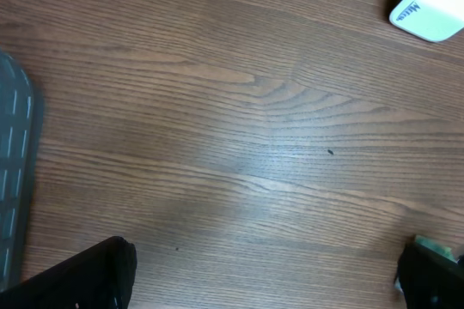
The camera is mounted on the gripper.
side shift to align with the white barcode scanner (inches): right by 8.2
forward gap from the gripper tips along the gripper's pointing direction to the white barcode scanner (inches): 12.3
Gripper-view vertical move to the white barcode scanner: up
